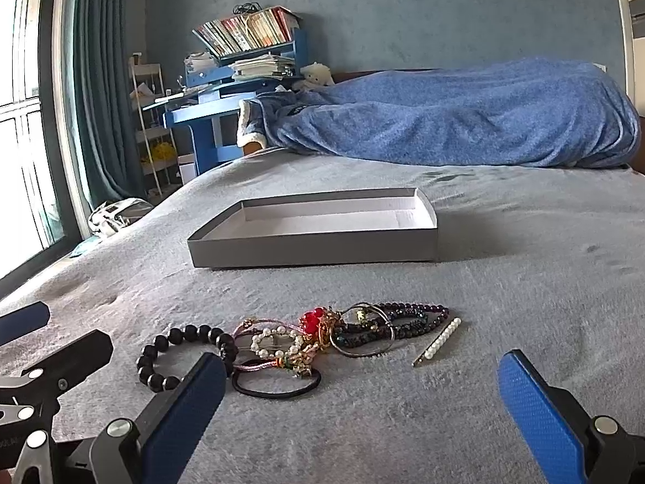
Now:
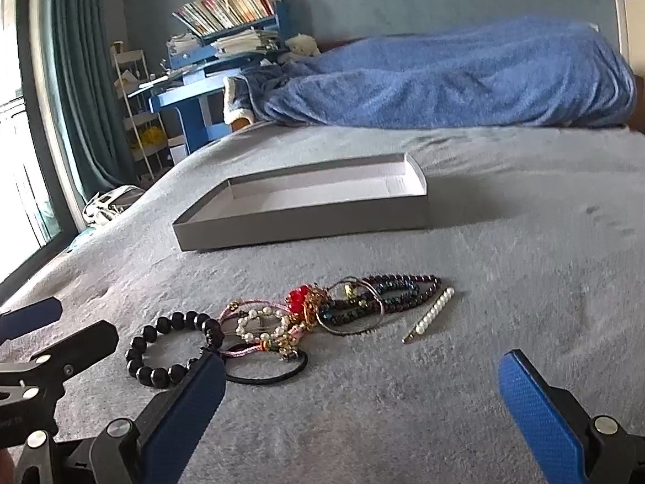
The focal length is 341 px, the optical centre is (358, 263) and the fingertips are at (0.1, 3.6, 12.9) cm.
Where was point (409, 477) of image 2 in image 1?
out of view
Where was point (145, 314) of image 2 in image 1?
[156, 325]
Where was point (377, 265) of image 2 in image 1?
[387, 293]
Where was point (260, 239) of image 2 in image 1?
[273, 262]
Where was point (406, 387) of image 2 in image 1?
[415, 406]
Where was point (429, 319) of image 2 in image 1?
[437, 345]
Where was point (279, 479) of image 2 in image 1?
out of view
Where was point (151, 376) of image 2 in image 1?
[163, 384]
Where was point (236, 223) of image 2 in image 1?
[249, 244]
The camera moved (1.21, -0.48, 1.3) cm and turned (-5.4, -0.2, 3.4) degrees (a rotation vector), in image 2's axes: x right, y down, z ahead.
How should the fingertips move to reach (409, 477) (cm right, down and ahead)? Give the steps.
Match in image 1: out of view, so can't triangulate
Depth by eye ≈ 13.5 cm
Right of the camera ≈ 2.3 cm
Down from the camera ≈ 10.0 cm
From the fingertips = (right, down, depth) - fingertips = (2.3, 10.0, 13.5) - (0.1, 3.6, 12.9) = (2.2, 6.4, 0.6) cm
Would the fingertips close on that exact spot? no
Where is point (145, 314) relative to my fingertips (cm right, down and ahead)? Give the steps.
Match in image 1: (156, 325)
Lens distortion: too large to triangulate
Depth by eye ≈ 27.8 cm
Right of the camera ≈ -20.5 cm
Down from the camera ≈ 5.0 cm
From the fingertips = (right, down, depth) - fingertips = (-20.5, 5.0, 27.8) - (0.1, 3.6, 12.9) = (-20.6, 1.4, 14.9) cm
Would the fingertips close on that exact spot? no
